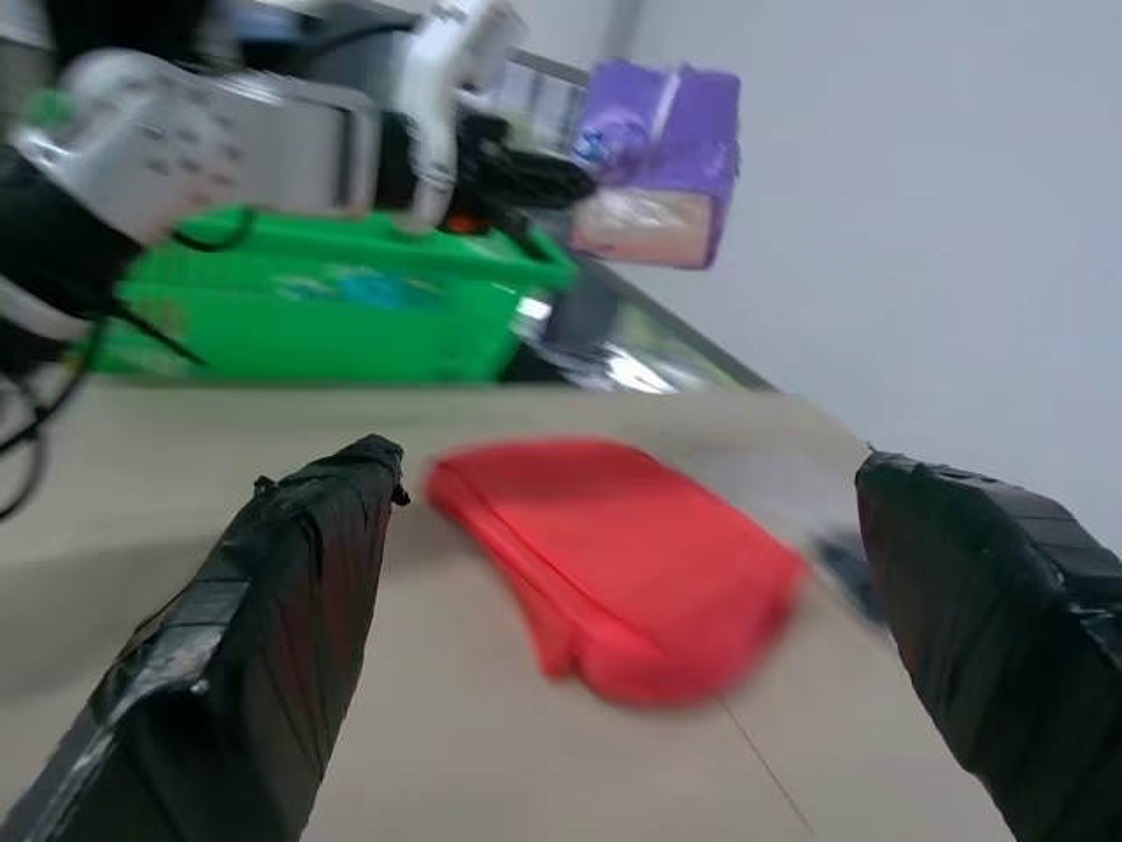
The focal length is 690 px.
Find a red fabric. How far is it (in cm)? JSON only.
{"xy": [653, 592], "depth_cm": 38.0}
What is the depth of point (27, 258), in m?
0.249
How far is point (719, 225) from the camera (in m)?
0.389
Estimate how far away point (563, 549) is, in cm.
39.9
